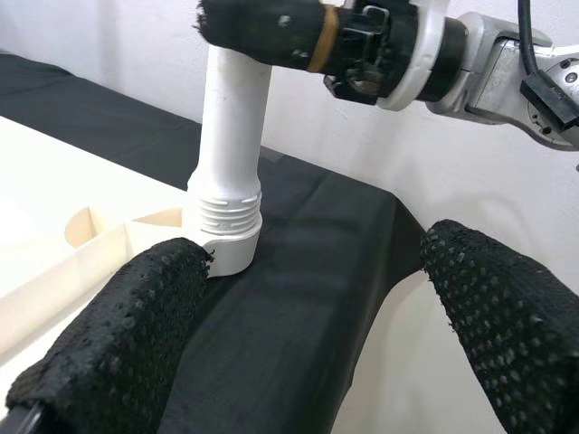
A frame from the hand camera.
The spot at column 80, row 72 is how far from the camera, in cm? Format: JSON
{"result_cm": 62.2}

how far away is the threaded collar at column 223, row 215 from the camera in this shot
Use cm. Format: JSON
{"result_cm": 30.5}

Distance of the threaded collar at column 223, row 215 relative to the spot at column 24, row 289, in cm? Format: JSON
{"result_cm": 14.2}

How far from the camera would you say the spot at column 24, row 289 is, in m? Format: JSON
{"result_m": 0.224}

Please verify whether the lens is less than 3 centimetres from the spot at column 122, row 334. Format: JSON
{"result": false}

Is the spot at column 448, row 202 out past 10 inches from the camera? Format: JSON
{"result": true}

